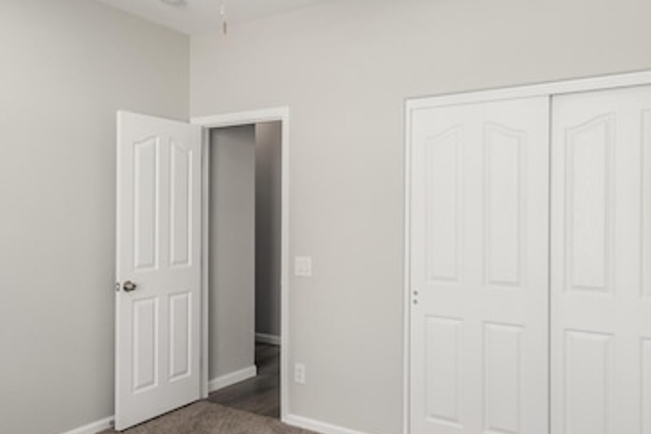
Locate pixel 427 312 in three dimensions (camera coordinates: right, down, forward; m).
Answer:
(0.56, 0.54, 3.32)

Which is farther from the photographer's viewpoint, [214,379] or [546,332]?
[214,379]

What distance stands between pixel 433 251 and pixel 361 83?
109cm

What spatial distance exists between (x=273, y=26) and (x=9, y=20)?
163cm

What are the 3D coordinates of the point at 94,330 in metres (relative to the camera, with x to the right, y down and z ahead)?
(-1.46, 0.72, 3.45)

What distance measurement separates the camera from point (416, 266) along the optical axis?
3.34 m

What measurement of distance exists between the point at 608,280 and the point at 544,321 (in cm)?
36

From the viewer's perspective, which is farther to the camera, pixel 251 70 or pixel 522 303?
pixel 251 70

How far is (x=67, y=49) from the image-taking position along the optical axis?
3219 mm

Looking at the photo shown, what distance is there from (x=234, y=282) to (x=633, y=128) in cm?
297

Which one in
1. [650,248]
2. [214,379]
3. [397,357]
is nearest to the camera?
[650,248]

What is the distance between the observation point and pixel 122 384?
3.48m

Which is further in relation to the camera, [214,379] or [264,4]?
[214,379]

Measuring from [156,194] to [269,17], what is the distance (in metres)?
1.42

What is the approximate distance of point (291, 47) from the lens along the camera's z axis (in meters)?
3.67

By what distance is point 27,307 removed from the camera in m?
3.05

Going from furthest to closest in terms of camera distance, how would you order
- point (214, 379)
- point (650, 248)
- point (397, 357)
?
1. point (214, 379)
2. point (397, 357)
3. point (650, 248)

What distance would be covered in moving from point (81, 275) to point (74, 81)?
119cm

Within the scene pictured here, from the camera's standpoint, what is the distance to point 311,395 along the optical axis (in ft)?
12.0

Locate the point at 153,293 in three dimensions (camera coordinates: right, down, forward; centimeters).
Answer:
(-115, 50, 368)

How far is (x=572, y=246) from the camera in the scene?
3.00 metres

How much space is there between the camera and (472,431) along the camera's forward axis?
322cm

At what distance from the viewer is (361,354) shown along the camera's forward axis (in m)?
3.48
